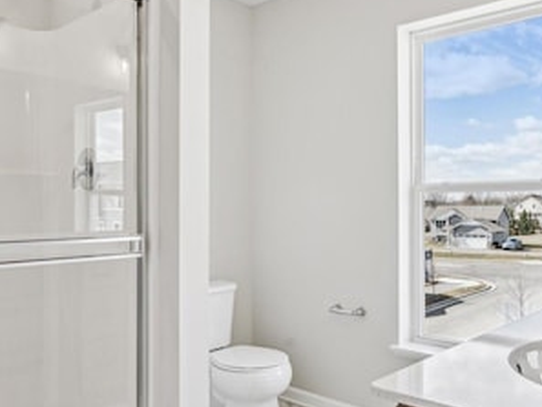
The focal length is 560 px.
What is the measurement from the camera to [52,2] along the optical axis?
189 centimetres

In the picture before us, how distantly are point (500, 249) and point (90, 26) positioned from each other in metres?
1.98

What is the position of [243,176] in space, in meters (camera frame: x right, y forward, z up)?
(-0.16, 3.49, 0.17)

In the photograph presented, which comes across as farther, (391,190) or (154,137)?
(391,190)

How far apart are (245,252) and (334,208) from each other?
0.71 metres

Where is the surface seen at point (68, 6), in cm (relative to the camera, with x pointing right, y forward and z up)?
(-67, 191, 65)

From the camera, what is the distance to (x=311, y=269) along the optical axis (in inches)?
125

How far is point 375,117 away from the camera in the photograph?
2.90 m

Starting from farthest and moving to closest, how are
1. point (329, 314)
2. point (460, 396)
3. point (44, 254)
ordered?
point (329, 314) → point (44, 254) → point (460, 396)

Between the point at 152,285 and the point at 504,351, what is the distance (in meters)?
1.24

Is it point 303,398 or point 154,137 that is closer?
point 154,137

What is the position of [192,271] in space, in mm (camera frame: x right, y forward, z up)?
(-263, 1911, -232)

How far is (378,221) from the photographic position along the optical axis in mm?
2881

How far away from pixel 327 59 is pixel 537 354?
229 cm

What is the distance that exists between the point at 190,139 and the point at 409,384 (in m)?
1.22

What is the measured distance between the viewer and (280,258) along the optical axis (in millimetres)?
3352

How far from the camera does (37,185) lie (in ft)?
6.30

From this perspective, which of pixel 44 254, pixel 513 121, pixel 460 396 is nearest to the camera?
pixel 460 396

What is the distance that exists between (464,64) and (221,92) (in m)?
1.42

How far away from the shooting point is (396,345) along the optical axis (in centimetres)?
276

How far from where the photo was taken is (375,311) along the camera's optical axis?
2873mm

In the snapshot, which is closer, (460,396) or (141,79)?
(460,396)

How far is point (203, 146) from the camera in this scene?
1.95 meters
